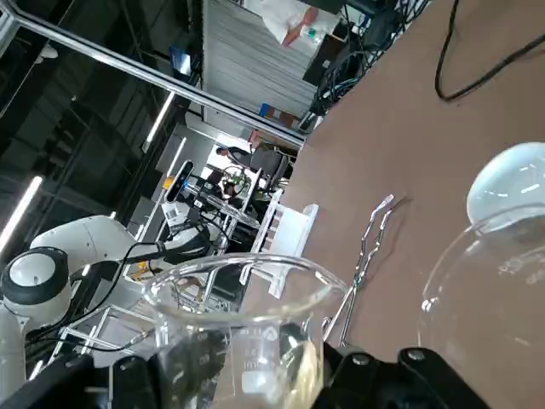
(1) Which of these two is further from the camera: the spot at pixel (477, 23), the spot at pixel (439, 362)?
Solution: The spot at pixel (477, 23)
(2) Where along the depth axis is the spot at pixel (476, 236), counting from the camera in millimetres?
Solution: Approx. 259 mm
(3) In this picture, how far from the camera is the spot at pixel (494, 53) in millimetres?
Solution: Approx. 340 mm
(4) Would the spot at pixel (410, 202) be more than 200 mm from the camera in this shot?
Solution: Yes
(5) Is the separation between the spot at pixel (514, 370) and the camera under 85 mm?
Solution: No
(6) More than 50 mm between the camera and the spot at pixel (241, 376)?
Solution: Yes
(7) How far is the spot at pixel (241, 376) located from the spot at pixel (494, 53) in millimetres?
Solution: Approx. 396 mm
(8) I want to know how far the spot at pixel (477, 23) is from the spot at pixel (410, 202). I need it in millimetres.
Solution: Approx. 237 mm
